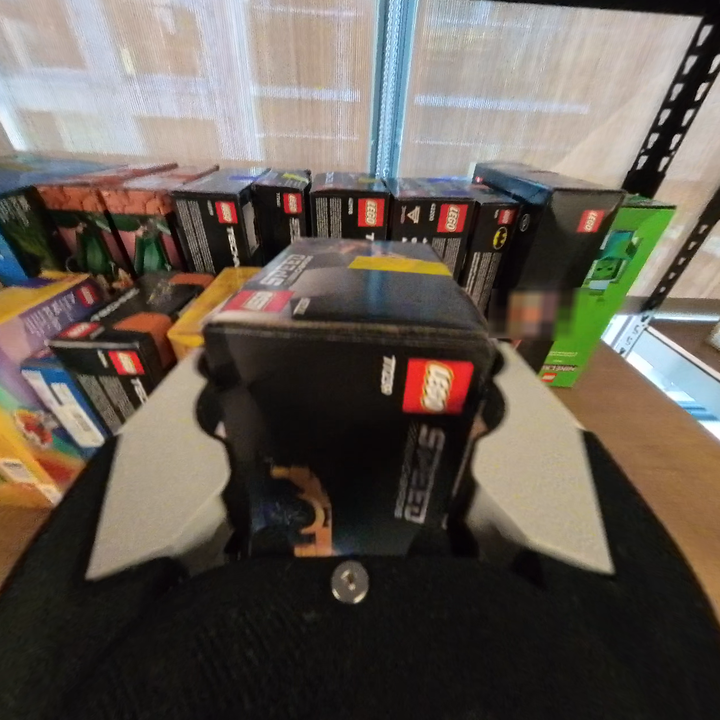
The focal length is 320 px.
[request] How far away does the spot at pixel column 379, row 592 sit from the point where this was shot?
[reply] About 1.9 inches from the camera.
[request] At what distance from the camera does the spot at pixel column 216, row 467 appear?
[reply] 2.9 inches, roughly.
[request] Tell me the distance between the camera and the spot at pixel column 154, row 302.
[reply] The camera is 10.8 inches from the spot at pixel column 154, row 302.
